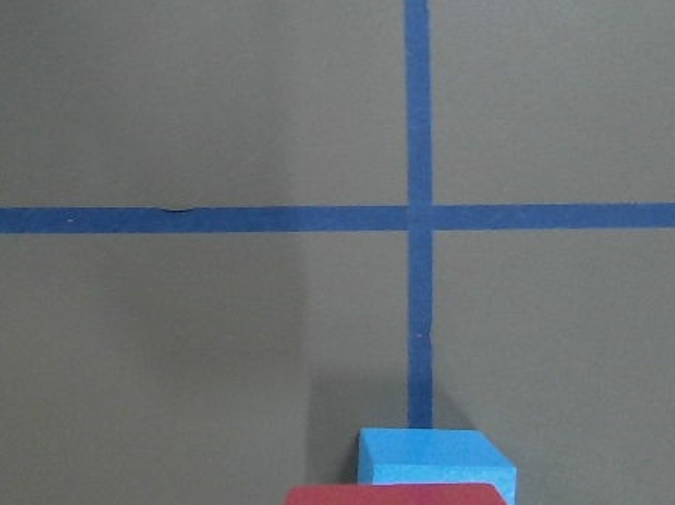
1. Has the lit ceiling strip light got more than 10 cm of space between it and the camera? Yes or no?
No lit ceiling strip light in view, so I can't say.
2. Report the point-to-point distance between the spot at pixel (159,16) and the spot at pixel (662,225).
Approximately 21.9 cm
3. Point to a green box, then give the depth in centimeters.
No green box in view, so I can't say.
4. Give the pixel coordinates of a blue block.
(436,456)
